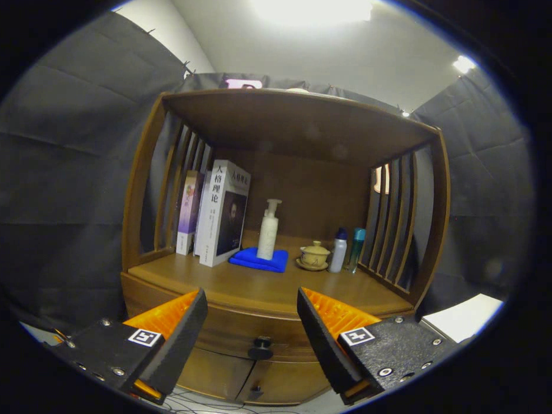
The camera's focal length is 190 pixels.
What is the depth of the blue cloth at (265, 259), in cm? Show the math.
Physical size ~ 13.7 cm
Edges: (233, 255), (287, 262)
Apparent size = sqrt((287 - 233)**2 + (262 - 255)**2) = 54 px
Depth = focal length * physical size / apparent size = 190 * 13.7 / 54 = 48.2 cm
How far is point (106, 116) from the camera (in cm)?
62.4
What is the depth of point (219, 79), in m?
1.07
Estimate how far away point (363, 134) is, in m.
0.32
